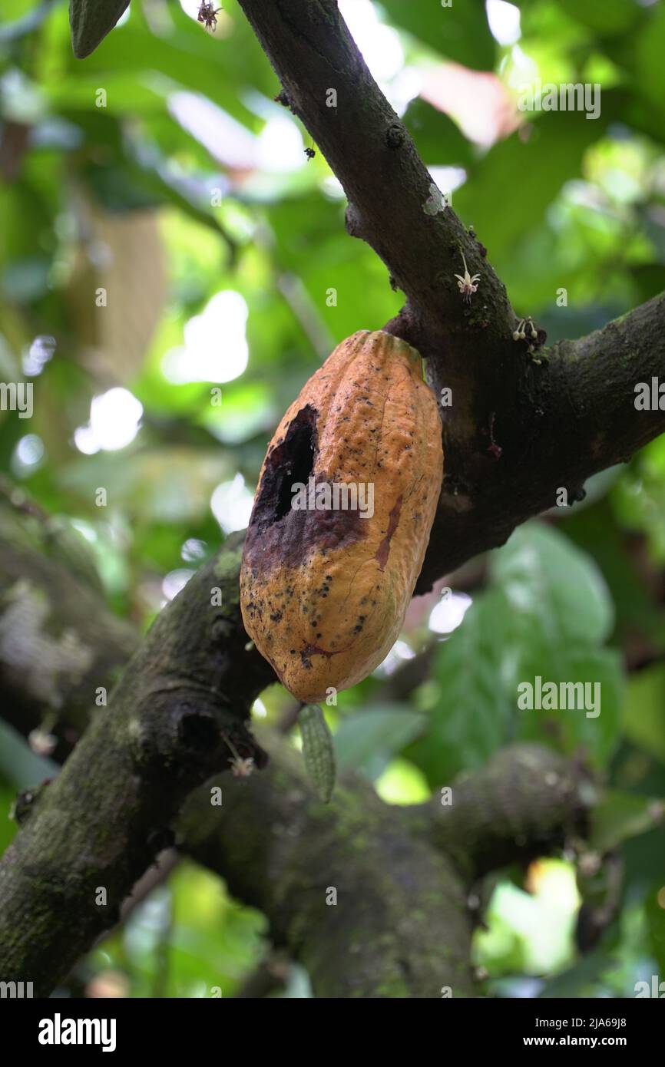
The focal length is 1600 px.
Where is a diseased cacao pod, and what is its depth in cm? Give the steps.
Position in the image: (339, 547)
Opposite edges: (301, 698), (385, 333)
Size in the image = √((385 − 301)² + (698 − 333)²) = 375 px
Real size ≈ 16.0 cm
Depth = focal length × real size / size in the image = 1600 × 16.0 / 375 = 68.3 cm
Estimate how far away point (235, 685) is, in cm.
78.1
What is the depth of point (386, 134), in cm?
68.5
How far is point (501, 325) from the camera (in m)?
0.72
